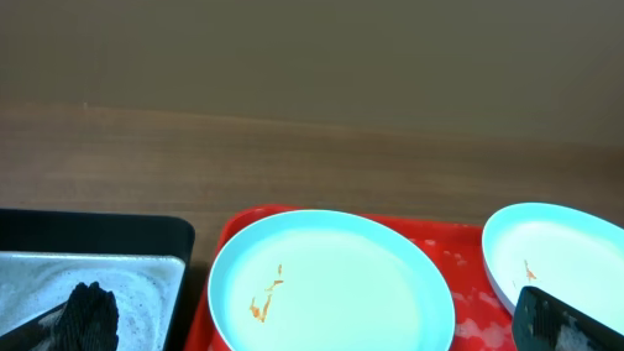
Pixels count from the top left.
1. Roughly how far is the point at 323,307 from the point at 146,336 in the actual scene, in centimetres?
12.6 centimetres
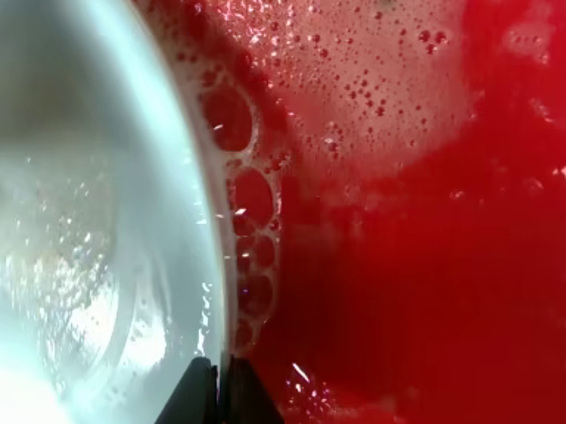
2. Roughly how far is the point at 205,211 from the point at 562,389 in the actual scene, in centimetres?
7.2 centimetres
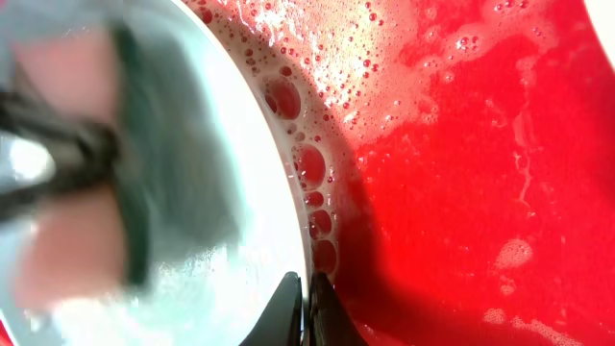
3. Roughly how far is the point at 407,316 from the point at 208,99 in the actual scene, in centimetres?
8.8 centimetres
